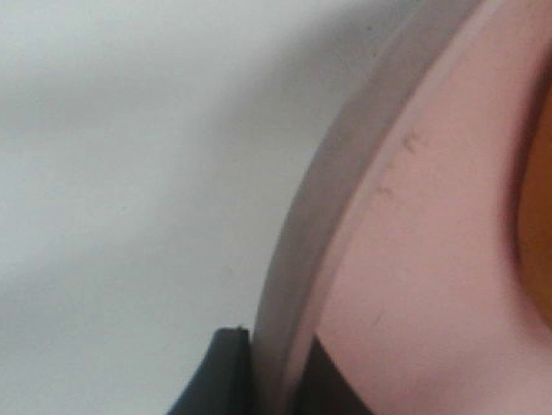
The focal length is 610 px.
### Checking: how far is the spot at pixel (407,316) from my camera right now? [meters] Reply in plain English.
The camera is separated from the spot at pixel (407,316) by 0.125 m.

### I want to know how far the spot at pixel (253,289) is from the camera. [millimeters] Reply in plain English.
The camera sees the spot at pixel (253,289) at a depth of 218 mm.

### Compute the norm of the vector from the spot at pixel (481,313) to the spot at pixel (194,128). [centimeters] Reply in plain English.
The spot at pixel (194,128) lies at a distance from the spot at pixel (481,313) of about 10.0 cm.

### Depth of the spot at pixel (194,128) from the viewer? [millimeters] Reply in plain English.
The spot at pixel (194,128) has a depth from the camera of 188 mm.

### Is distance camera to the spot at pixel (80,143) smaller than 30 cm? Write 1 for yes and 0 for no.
1

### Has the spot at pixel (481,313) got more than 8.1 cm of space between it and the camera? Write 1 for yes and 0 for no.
1

